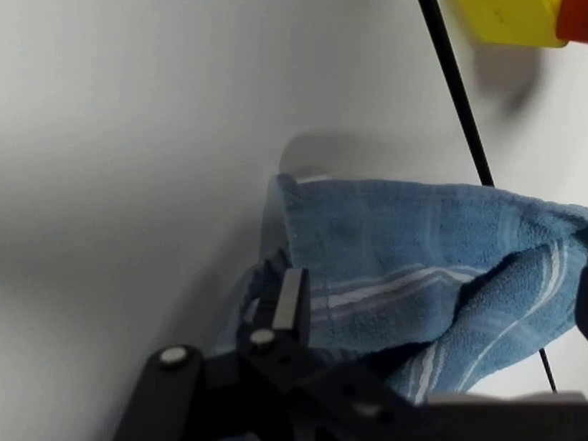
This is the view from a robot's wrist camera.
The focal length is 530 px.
### Is the camera more than 100 mm away from the cloth at pixel (378,226)?
Yes.

### Is the camera more than 100 mm away from the spot at (19,218)?
Yes.

### Is the camera more than 150 mm away from the spot at (523,431)?
No.

### Is the camera more than 100 mm away from the spot at (404,340)?
Yes.

